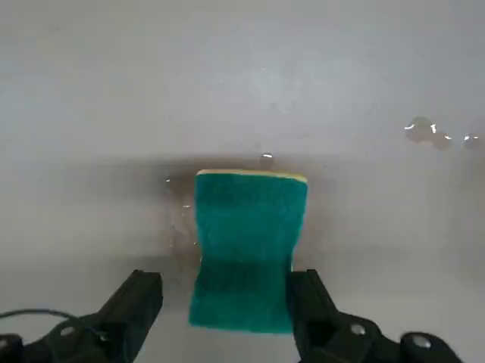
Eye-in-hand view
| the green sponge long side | 98 millimetres |
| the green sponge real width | 55 millimetres |
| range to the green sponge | 172 millimetres |
